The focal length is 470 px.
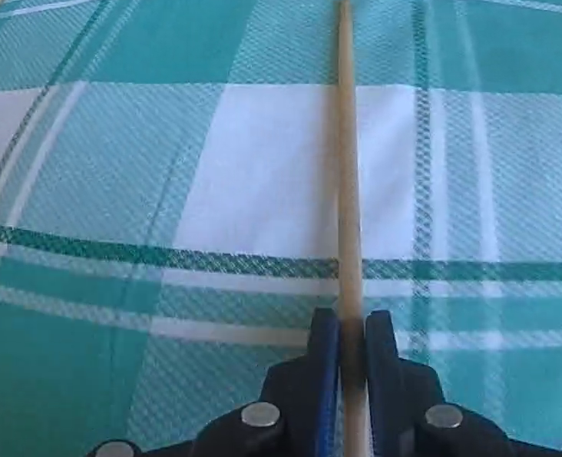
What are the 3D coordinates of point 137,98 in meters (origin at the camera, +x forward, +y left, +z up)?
(0.187, 0.062, 0.053)

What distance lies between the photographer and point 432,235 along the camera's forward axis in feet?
0.466

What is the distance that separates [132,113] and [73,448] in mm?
128

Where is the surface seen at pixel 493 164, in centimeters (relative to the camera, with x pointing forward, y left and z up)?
(15.2, -7.4, 2.2)

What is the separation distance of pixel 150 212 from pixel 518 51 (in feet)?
0.548

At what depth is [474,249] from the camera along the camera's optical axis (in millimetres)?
138

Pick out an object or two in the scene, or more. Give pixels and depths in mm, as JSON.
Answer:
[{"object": "wooden chopstick", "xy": [348, 157], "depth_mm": 157}]

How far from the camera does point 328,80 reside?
0.180m

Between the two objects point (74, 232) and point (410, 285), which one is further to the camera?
point (74, 232)

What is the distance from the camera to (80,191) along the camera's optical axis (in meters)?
0.166

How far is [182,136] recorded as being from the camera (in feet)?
0.568

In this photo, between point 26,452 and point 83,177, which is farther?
point 83,177

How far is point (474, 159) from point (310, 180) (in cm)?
5.8

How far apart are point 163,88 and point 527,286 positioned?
0.158 meters

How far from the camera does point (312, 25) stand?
0.200m

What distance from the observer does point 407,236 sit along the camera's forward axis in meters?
0.143

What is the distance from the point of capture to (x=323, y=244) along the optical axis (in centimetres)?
14.5

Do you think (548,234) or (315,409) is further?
(548,234)
